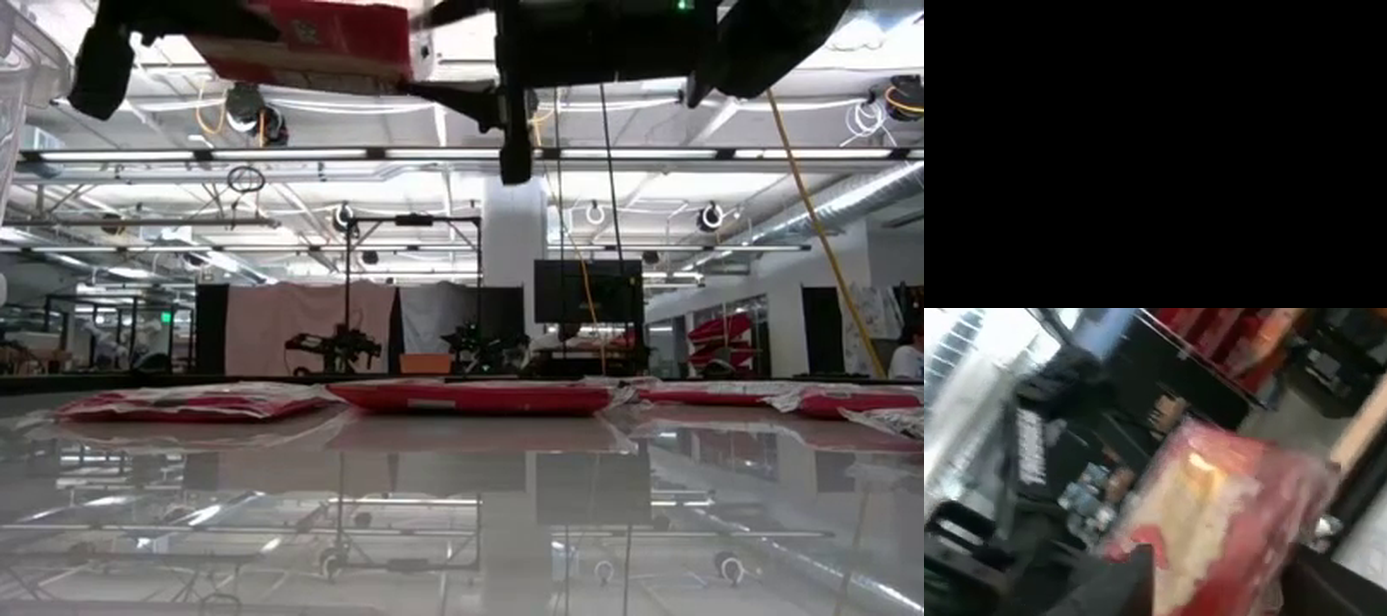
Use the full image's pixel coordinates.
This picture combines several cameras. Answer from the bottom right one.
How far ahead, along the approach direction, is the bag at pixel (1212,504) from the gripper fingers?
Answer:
around 1.3 centimeters
